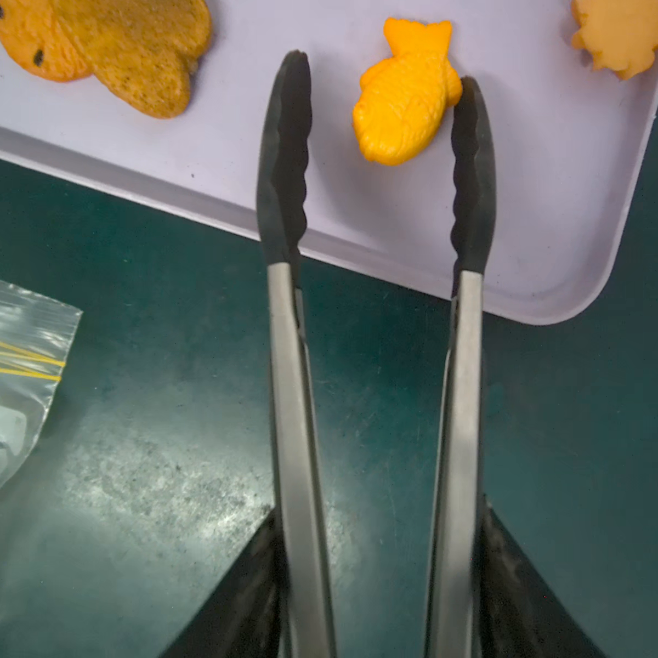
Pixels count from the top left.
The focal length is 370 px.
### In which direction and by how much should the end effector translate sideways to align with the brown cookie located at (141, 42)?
Left: 9.1 cm

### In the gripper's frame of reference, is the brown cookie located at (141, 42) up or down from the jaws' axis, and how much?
Up: 11.4 cm

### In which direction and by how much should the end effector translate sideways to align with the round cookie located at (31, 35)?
Left: 13.3 cm

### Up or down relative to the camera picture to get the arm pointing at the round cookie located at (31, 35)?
Up

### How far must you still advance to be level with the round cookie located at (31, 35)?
About 10.7 cm

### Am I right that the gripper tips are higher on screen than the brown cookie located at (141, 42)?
No

